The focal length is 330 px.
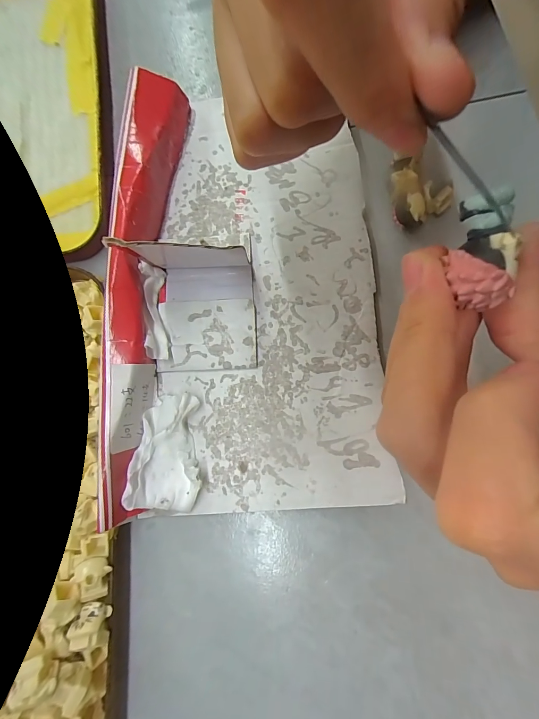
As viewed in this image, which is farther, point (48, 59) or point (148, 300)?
point (48, 59)

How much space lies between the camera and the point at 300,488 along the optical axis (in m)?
0.160

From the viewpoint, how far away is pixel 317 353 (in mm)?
174

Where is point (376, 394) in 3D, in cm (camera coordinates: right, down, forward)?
(5.4, 1.7, 16.7)

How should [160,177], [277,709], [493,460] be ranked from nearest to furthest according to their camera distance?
[493,460] < [277,709] < [160,177]

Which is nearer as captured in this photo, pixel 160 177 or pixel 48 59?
pixel 160 177

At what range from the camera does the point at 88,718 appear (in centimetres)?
13.6

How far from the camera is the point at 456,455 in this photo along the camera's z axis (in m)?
0.067

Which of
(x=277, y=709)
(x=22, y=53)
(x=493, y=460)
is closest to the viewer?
(x=493, y=460)

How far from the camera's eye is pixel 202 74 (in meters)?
0.214

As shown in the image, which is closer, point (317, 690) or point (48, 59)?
point (317, 690)

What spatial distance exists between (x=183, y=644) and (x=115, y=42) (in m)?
0.355

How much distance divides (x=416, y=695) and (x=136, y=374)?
18.8 centimetres

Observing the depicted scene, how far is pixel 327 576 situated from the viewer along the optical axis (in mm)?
155

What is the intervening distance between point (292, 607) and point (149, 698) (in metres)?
0.075

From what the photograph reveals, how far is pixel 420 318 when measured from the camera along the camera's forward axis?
85 mm

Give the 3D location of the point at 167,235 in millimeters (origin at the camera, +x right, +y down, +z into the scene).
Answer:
(-58, -71, 191)

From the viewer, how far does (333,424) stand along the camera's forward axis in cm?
16.6

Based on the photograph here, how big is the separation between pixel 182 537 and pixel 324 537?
6.9 centimetres

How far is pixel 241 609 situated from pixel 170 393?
0.352 ft

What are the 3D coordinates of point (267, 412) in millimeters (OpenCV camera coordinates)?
(-1, 27, 170)

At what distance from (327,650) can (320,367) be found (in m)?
0.128

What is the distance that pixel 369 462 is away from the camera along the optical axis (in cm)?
16.0
